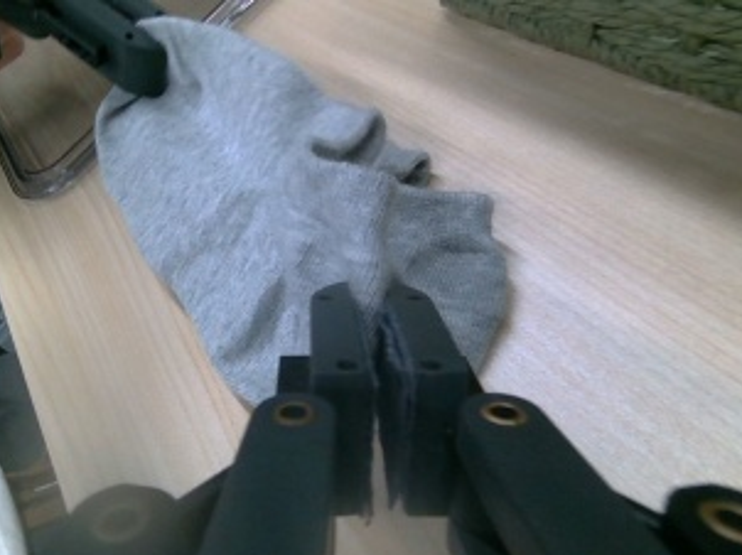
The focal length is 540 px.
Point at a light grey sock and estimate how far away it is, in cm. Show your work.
Pixel: (278, 207)
Opposite edges: (216, 361), (358, 109)
Span in the image = sqrt((358 - 216)^2 + (361 - 109)^2) = 289 px
Actual span: about 8.1 cm
Distance from the camera = focal length * actual span / span in the image = 540 * 8.1 / 289 = 15.1 cm
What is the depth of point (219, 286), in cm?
15.7
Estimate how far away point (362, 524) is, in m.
0.12
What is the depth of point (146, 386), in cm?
16.9
